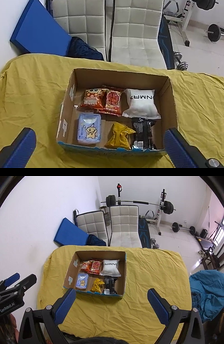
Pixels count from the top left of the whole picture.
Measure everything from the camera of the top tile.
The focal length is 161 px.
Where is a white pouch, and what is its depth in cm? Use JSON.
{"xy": [141, 103], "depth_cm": 50.2}
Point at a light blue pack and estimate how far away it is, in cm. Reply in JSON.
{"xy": [89, 131], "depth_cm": 47.6}
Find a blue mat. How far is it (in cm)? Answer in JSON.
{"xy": [39, 30], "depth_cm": 78.8}
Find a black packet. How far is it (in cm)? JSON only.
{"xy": [142, 132], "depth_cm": 47.0}
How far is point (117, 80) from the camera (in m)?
0.55
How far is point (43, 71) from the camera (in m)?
0.65
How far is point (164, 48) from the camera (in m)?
1.63
